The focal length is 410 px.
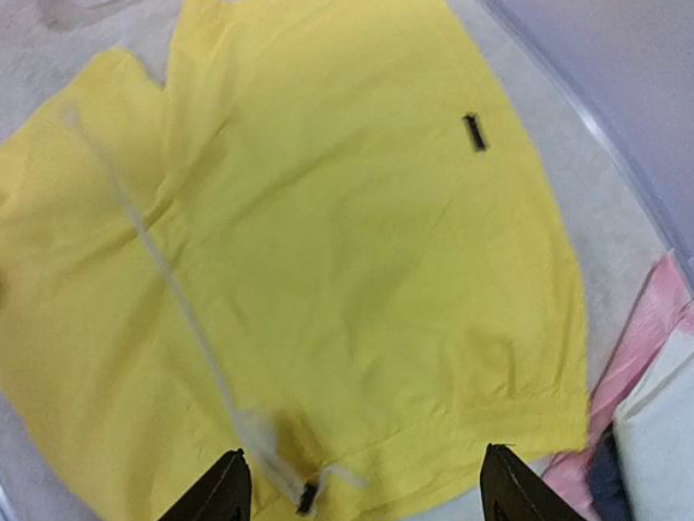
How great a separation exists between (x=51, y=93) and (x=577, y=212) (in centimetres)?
56.2

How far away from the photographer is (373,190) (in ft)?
1.105

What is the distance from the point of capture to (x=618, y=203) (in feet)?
1.175

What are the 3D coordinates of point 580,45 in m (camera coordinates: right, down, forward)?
(0.252, -0.235, 0.354)

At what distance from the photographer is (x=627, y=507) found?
0.799 feet

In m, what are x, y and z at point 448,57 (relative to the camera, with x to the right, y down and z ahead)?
(0.104, -0.212, 0.382)

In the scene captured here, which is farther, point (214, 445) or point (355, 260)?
point (355, 260)

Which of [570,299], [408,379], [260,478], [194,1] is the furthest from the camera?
[194,1]

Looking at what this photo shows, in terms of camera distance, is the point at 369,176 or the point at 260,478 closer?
the point at 260,478

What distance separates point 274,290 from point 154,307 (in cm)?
9.7

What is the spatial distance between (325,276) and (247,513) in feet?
0.770

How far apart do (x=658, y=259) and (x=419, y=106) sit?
299mm

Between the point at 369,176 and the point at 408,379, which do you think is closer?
the point at 408,379

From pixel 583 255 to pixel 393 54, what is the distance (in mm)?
271

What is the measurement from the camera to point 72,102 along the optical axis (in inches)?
13.40

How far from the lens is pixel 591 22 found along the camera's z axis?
323 mm

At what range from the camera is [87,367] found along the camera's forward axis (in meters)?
0.284

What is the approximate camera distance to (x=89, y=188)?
1.049 ft

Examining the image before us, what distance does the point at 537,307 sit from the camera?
32.5 centimetres

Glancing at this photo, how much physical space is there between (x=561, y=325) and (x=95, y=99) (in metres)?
0.495

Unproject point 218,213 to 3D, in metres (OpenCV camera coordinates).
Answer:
(-0.104, -0.038, 0.319)

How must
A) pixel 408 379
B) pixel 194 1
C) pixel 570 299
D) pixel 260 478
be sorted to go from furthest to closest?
pixel 194 1, pixel 570 299, pixel 408 379, pixel 260 478

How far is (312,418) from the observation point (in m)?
0.282
